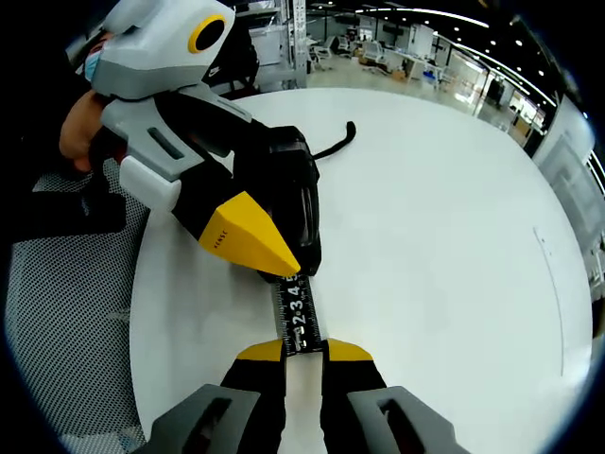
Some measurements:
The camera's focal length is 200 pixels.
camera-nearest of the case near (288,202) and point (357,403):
point (357,403)
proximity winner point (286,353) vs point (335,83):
point (286,353)
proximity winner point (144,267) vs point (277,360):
point (277,360)
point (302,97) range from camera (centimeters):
32.5
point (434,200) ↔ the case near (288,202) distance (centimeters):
17.2
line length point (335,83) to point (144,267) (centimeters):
322.4
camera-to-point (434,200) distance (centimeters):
18.5
